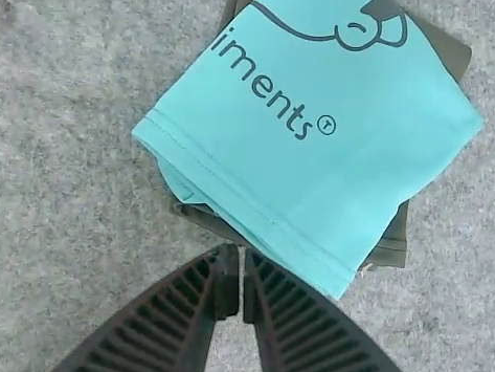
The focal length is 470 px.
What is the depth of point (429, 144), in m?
0.285
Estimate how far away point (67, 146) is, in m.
0.270
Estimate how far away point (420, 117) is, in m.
0.287
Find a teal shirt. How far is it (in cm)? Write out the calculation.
Location: (316, 108)
Edge pixels: (217, 35), (411, 197)
Apparent size = √((411 − 217)² + (197 − 35)²) = 253 px
True size ≈ 14.2 cm
Depth = focal length × true size / apparent size = 470 × 14.2 / 253 = 26.4 cm
